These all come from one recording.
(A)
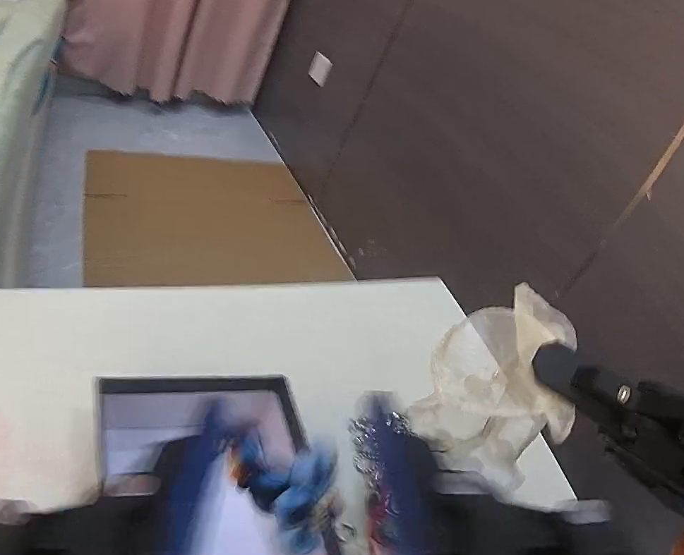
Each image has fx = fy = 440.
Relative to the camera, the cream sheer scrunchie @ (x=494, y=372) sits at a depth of 155 mm.
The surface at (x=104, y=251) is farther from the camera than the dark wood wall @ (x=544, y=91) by 187 mm.
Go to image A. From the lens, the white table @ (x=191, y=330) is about 298 mm away.
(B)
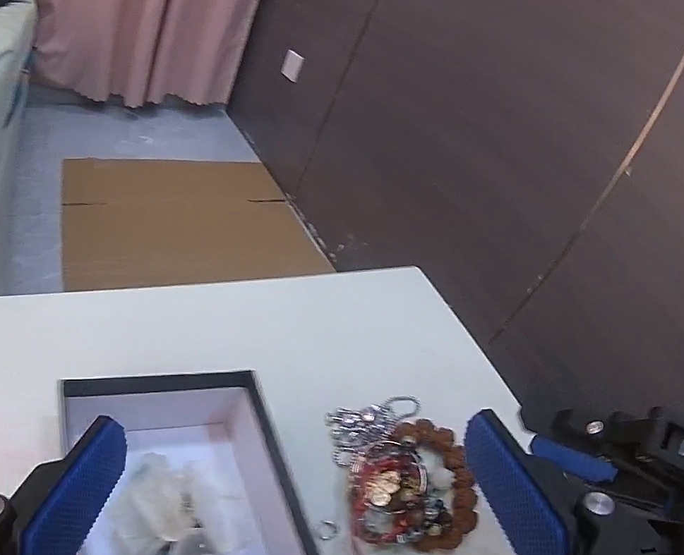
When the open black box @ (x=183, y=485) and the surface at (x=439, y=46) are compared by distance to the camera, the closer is the open black box @ (x=183, y=485).
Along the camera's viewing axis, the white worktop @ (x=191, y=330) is 298 mm out.
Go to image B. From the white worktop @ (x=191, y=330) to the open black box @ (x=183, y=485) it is 131 mm.
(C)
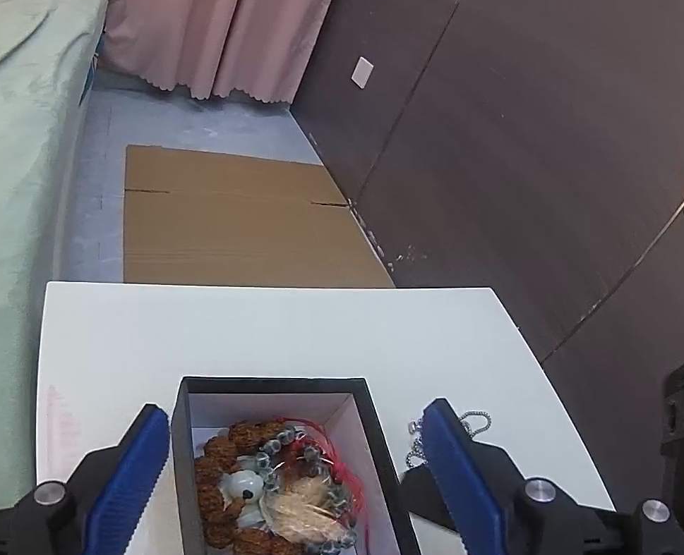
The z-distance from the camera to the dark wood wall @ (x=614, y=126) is 632 mm.
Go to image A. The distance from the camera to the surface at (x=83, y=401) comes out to 221 mm.
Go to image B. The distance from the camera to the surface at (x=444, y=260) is 881 mm.
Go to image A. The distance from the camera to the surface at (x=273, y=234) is 1177 mm.
